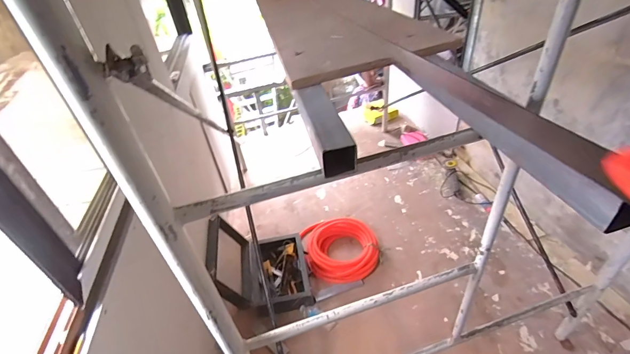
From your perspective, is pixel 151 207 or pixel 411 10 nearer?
pixel 151 207

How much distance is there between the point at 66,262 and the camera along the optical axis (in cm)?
68.4

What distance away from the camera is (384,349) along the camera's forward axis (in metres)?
1.543

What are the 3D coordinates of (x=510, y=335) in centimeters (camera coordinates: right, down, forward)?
(89.3, 72.5, 154.5)

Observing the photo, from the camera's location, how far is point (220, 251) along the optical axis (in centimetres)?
179.1

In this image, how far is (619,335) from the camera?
157.2 centimetres

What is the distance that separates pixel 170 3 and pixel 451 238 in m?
2.419

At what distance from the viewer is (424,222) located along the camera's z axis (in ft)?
7.130

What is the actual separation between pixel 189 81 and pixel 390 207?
149.6 centimetres

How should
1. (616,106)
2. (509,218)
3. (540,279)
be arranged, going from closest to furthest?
1. (616,106)
2. (540,279)
3. (509,218)

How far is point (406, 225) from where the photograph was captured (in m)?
2.121

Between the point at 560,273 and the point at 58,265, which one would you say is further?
the point at 560,273

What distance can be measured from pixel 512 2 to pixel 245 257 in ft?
6.366

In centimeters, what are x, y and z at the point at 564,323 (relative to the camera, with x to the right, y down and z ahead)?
(110.1, 64.8, 149.2)

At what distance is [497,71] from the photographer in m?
2.033

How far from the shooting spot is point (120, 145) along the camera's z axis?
1.249ft

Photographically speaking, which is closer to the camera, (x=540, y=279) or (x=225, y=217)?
(x=540, y=279)

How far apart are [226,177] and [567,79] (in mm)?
2069

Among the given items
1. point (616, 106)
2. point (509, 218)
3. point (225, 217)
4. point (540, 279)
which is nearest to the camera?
point (616, 106)

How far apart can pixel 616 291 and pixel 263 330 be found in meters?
1.766

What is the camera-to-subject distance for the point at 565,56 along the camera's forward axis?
5.199 ft

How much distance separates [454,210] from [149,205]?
210.9cm

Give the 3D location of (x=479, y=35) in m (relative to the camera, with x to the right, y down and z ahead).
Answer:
(1.016, -0.871, 2.082)
